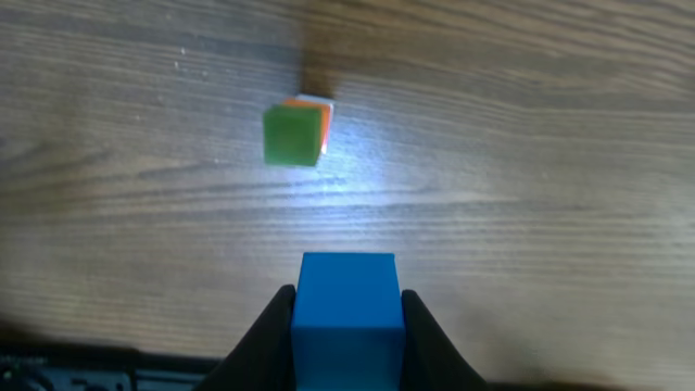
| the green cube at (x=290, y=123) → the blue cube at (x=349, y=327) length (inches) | 4.5 |
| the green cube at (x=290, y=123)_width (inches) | 1.1 |
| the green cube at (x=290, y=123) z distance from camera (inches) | 6.6 |
